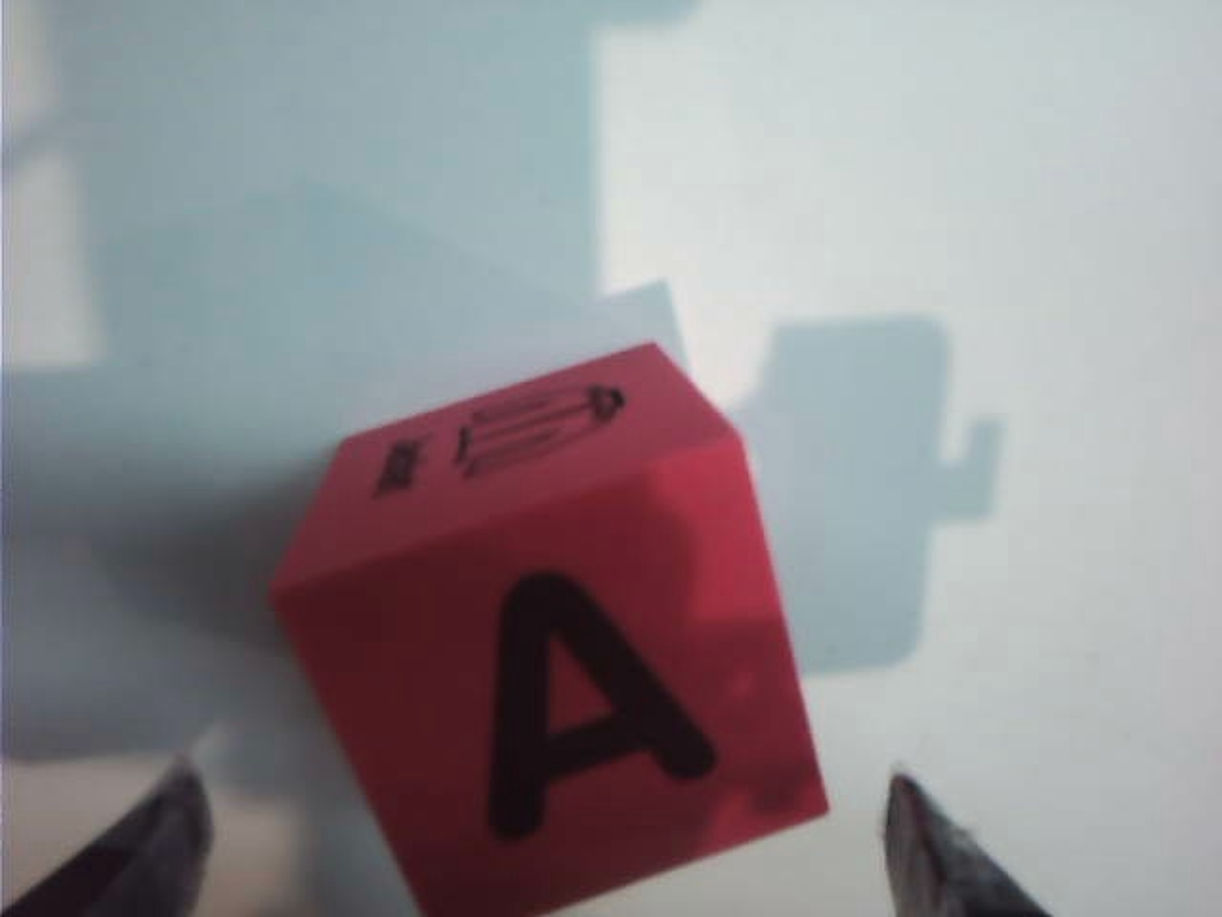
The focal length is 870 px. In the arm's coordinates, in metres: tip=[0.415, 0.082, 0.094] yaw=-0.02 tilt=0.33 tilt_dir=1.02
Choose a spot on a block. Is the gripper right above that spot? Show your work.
Block: pixel (527, 602)
Going straight down, the gripper lands at: (539, 780)
Gap right in the image: about -0.001 m
Gap up in the image: about 0.023 m
Image right, in the arm's axes = (cos(yaw), sin(yaw)) = (cos(-0.02), sin(-0.02)) = (1.000, -0.020)
Image up, in the arm's axes = (-sin(yaw), cos(yaw)) = (0.020, 1.000)
Move = gap right * image right + gap up * image up = -0.001 * (1.000, -0.020) + 0.023 * (0.020, 1.000) = (-0.001, 0.023) m
Target = tip + move = (0.415, 0.082) + (-0.001, 0.023) = (0.414, 0.105) m
Length of the move = sqrt((-0.001)^2 + 0.023^2) = 0.023 m
Lined up (within 0.02 m)? 0.023 >= 0.02, so no
